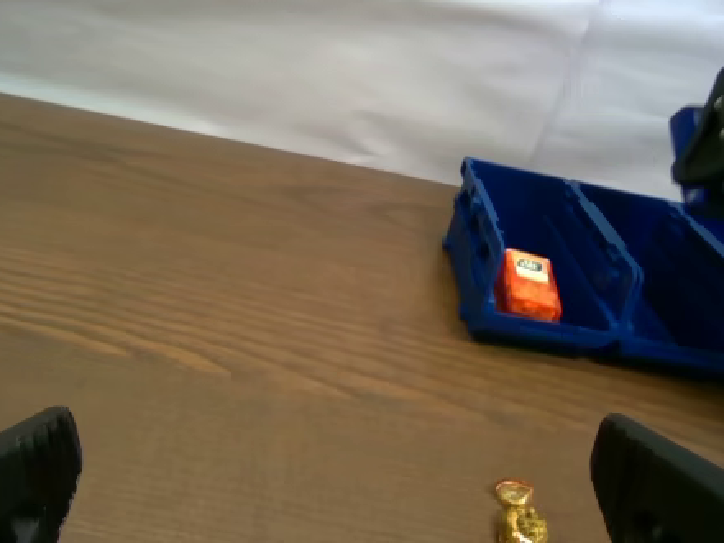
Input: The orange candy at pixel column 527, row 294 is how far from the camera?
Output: About 37.6 cm from the camera.
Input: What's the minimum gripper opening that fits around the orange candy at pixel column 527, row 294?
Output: Maybe 4.2 cm.
